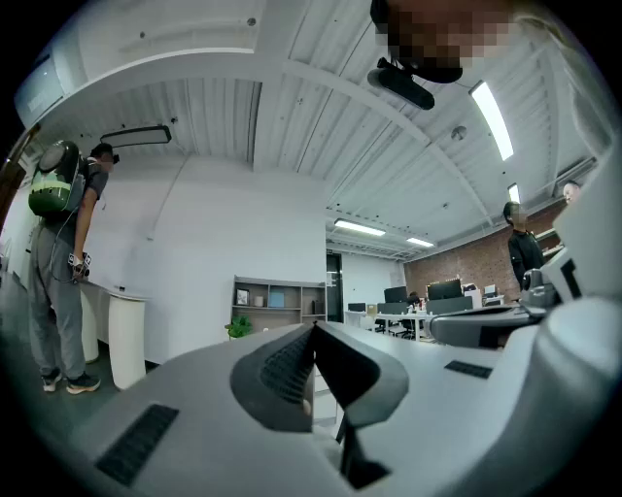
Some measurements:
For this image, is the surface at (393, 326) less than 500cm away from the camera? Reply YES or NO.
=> YES.
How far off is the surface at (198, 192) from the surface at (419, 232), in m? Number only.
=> 5.122
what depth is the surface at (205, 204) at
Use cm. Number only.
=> 142.4
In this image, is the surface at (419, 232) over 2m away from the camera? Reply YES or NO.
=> YES.
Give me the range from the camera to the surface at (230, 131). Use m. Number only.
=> 1.391
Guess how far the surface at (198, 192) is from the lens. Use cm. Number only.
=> 143.1
